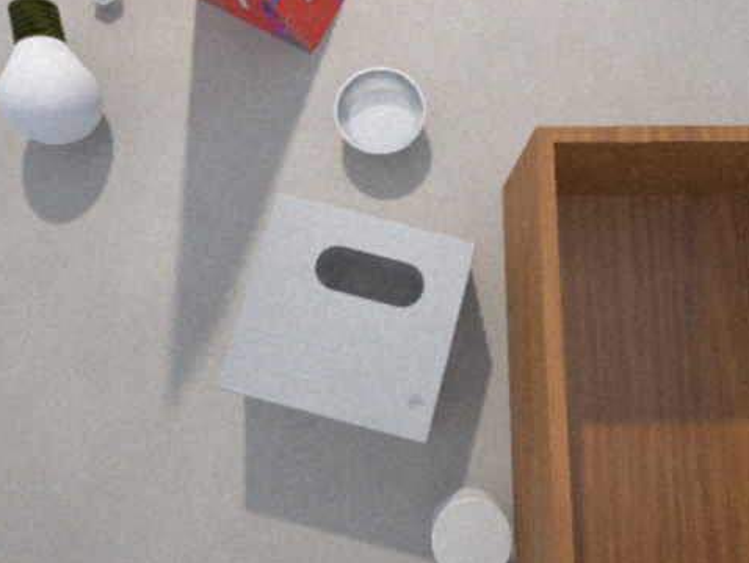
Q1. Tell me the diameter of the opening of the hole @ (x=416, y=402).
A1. About 0.8 centimeters

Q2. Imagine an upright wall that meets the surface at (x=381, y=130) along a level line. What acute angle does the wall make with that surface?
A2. About 90 deg

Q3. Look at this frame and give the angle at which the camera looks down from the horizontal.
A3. About 83 deg

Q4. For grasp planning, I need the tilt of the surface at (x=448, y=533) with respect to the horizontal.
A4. About 0 deg

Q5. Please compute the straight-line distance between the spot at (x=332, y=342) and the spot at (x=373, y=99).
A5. About 15.2 centimeters

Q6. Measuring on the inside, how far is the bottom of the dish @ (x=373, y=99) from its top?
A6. About 1.5 centimeters

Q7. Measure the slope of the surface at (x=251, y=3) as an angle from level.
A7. About 90 deg

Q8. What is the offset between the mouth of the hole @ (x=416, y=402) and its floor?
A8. About 0.4 centimeters

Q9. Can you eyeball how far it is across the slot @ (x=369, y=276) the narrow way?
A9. About 2.3 centimeters

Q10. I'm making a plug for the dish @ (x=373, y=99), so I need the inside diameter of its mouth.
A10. About 4.9 centimeters

